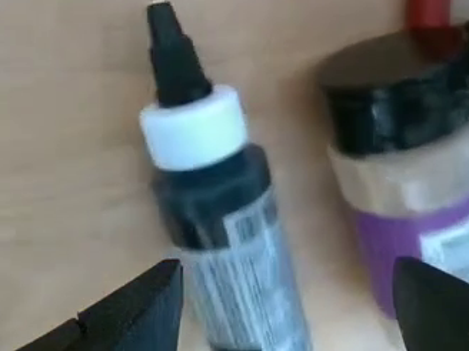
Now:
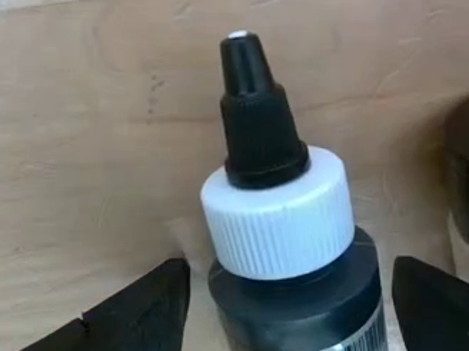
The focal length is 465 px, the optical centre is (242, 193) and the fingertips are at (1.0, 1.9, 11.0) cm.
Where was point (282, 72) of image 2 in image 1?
[193, 34]
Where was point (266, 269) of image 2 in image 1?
[186, 163]
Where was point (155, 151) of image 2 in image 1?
[103, 92]
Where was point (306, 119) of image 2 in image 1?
[212, 70]
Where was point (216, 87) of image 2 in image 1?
[144, 40]
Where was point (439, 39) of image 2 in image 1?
[308, 11]
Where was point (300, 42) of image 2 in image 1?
[207, 13]
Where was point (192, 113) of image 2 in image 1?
[128, 63]
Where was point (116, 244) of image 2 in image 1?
[78, 165]
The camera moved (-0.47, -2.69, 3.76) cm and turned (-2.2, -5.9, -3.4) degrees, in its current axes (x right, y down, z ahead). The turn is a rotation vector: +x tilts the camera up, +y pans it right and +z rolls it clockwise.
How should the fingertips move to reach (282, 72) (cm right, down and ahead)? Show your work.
Same point in image 1: (193, 34)
Lens distortion: small
With the camera's turn undone = (193, 34) rotated by (2.2, 5.9, 3.4) degrees = (251, 13)
Parallax in y = 13 - 72 = -59 px
Pixels from centre = 13 - 193 = -180 px
Depth = (focal length · move down - pixels from centre · move ahead) / parallax = (465 · (-2.69) - (-180) · 3.76) / (-59) = (-1250.85 - (-676.8)) / (-59) = -574.05 / (-59) = 9.7 cm
Right of the camera = (x - centre x) · depth / focal length = (282 - 242) · 9.7 / 465 = 0.8 cm
Down from the camera = (y - centre y) · depth / focal length = (72 - 193) · 9.7 / 465 = -2.5 cm
Offset = (right, down, depth) - fingertips = (0.8, -2.5, 9.7) - (1.0, 1.9, 11.0) = (-0.2, -4.4, -1.3) cm
Between the fingers? no
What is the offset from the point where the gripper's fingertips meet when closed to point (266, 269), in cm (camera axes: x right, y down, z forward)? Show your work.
Same point in image 1: (186, 163)
Lens distortion: small
With the camera's turn undone = (186, 163) rotated by (2.2, 5.9, 3.4) degrees = (236, 143)
Parallax in y = 143 - 269 = -126 px
Pixels from centre = 143 - 193 = -50 px
Depth = (focal length · move down - pixels from centre · move ahead) / parallax = (465 · (-2.69) - (-50) · 3.76) / (-126) = (-1250.85 - (-188)) / (-126) = -1062.85 / (-126) = 8.4 cm
Right of the camera = (x - centre x) · depth / focal length = (266 - 242) · 8.4 / 465 = 0.4 cm
Down from the camera = (y - centre y) · depth / focal length = (269 - 193) · 8.4 / 465 = 1.4 cm
Offset = (right, down, depth) - fingertips = (0.4, 1.4, 8.4) - (1.0, 1.9, 11.0) = (-0.6, -0.5, -2.6) cm
Between the fingers? maybe
